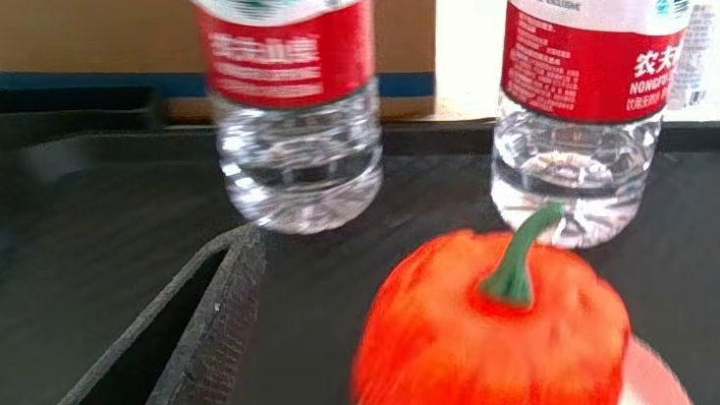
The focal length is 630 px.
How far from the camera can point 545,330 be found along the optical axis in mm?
135

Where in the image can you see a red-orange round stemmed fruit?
(488, 370)

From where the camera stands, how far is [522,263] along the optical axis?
0.140 meters

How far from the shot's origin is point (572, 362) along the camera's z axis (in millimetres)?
130

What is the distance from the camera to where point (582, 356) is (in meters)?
0.132

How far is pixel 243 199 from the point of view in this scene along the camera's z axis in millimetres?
280

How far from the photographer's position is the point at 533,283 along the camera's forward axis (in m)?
0.147
